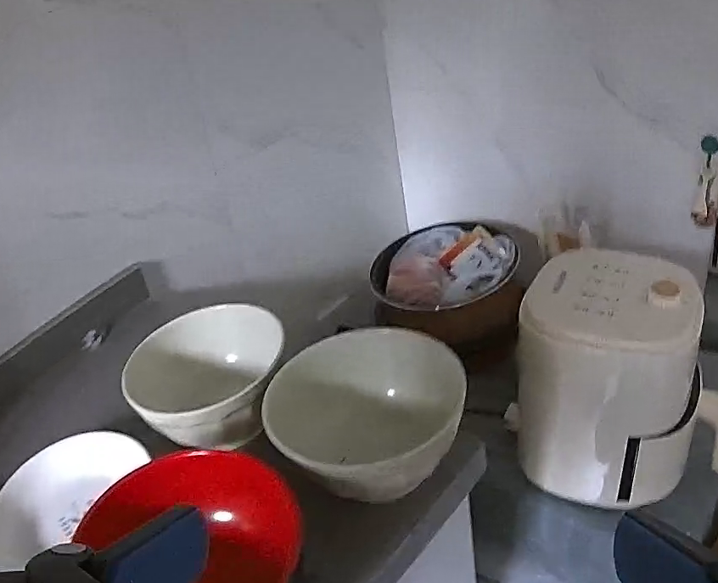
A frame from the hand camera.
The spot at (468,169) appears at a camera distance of 108 centimeters.
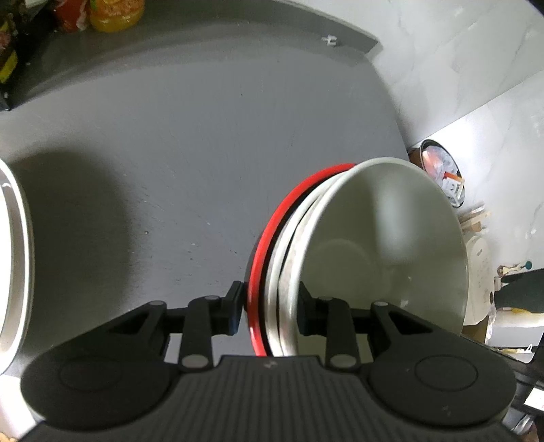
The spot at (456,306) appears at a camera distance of 14 centimeters.
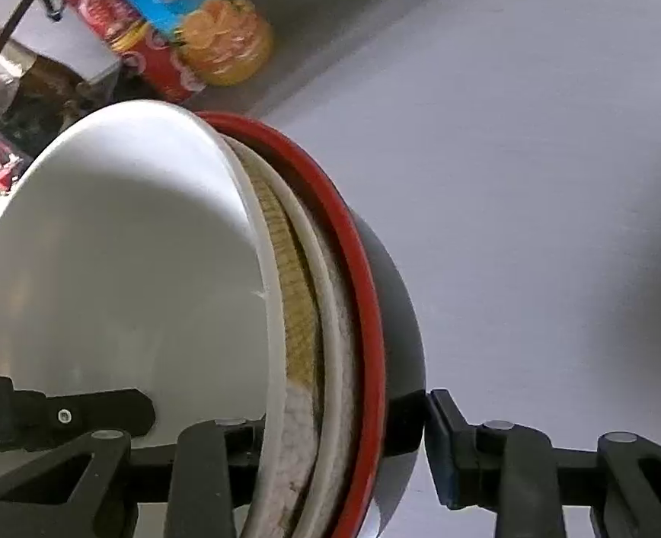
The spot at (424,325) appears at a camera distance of 31 centimeters.
